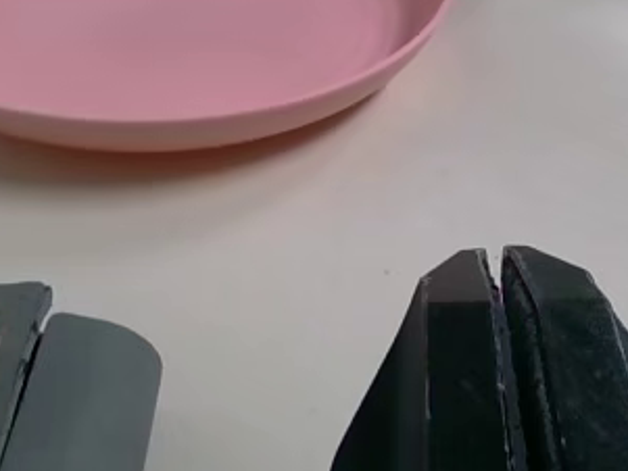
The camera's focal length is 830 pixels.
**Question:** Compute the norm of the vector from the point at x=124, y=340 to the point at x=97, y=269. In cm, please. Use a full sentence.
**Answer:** The vector from the point at x=124, y=340 to the point at x=97, y=269 has a length of 5.3 cm.

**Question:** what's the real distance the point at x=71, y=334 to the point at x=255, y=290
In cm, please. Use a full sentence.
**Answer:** The segment joining the point at x=71, y=334 and the point at x=255, y=290 has a length of 5.9 cm.

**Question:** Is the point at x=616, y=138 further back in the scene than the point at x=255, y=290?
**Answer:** yes

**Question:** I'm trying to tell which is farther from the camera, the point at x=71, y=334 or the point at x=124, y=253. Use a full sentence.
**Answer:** Out of the point at x=71, y=334 and the point at x=124, y=253, the one further from the camera is the point at x=124, y=253.

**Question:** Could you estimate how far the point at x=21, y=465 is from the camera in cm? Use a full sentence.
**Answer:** The point at x=21, y=465 has a depth from the camera of 14.9 cm.

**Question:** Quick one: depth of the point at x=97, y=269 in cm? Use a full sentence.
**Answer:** The estimated depth of the point at x=97, y=269 from the camera is 21.7 cm.

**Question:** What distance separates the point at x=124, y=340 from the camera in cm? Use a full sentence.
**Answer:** The point at x=124, y=340 is at a depth of 16.8 cm.

